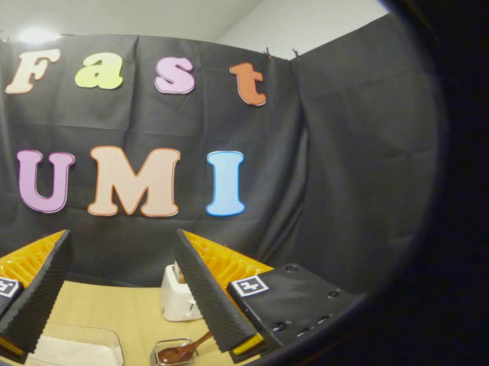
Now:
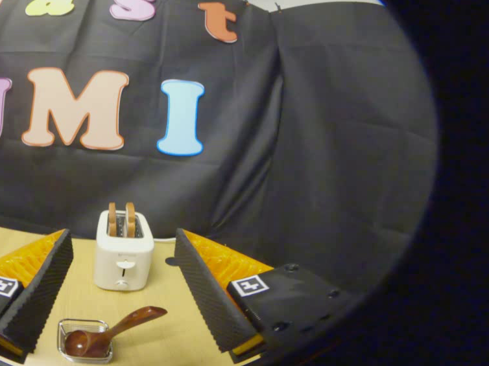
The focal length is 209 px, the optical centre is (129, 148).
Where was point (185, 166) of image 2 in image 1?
[231, 224]
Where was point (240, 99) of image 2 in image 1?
[273, 159]
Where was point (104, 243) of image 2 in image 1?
[175, 288]
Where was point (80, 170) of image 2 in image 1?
[141, 235]
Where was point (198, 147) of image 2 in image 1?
[241, 207]
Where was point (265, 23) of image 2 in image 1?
[287, 74]
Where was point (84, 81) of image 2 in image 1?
[142, 159]
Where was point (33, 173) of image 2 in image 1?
[98, 237]
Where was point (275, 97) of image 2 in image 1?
[301, 151]
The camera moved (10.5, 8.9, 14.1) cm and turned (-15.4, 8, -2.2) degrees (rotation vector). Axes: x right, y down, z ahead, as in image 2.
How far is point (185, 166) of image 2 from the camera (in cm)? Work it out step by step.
In image 1: (231, 224)
Lens distortion: too large to triangulate
Depth by eye ≈ 77.7 cm
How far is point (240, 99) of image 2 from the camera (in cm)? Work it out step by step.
In image 1: (273, 159)
Lens distortion: too large to triangulate
Depth by eye ≈ 80.1 cm
